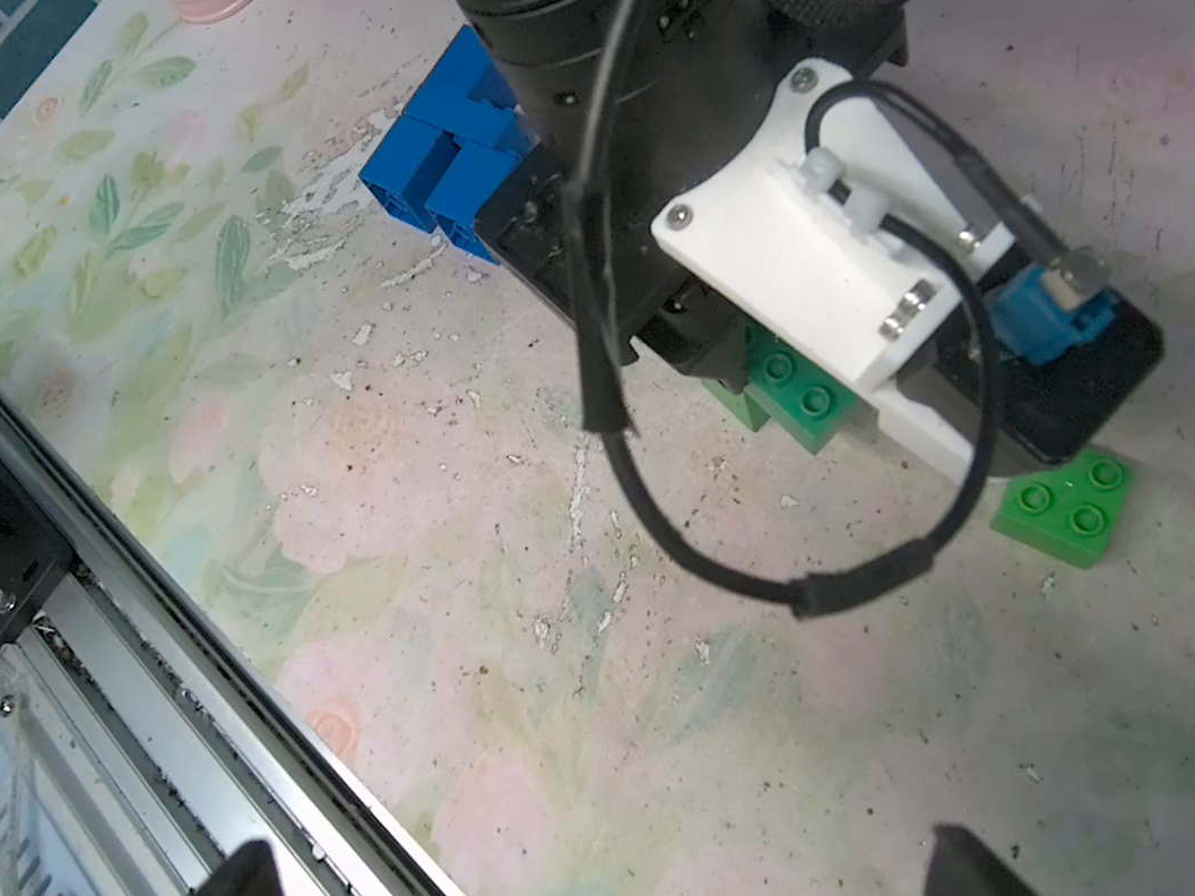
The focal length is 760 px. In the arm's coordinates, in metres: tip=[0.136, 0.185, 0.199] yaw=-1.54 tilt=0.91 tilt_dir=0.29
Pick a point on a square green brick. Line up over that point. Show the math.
Square green brick: at (1059, 510)
Spot straight below the gripper: (761, 811)
Gap right in the picture ≈ 0.106 m
Gap up in the picture ≈ 0.086 m
Picture right, in the arm's axes = (cos(yaw), sin(yaw)) = (cos(-1.54), sin(-1.54)) = (0.031, -1.000)
Picture up, in the arm's axes = (-sin(yaw), cos(yaw)) = (1.000, 0.031)
Move = gap right × picture right + gap up × picture up = 0.106 × (0.031, -1.000) + 0.086 × (1.000, 0.031) = (0.089, -0.103) m
Target = tip + move = (0.136, 0.185) + (0.089, -0.103) = (0.225, 0.082) m
Length of the move = √(0.089² + (-0.103)²) = 0.136 m
Lined up to begin with (within 0.02 m)? 0.136 ≥ 0.02, so no
